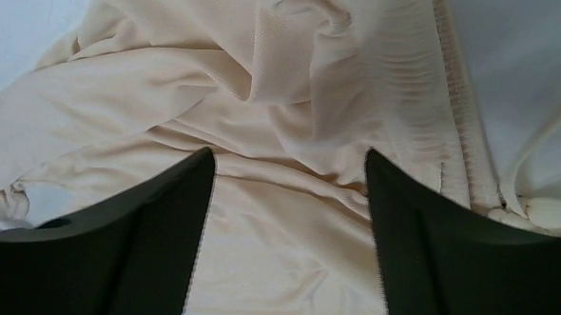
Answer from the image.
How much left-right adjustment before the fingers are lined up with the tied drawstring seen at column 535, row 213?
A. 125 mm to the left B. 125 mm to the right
B.

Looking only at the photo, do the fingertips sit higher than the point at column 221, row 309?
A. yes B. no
A.

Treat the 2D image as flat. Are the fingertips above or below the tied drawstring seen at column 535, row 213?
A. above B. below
A.

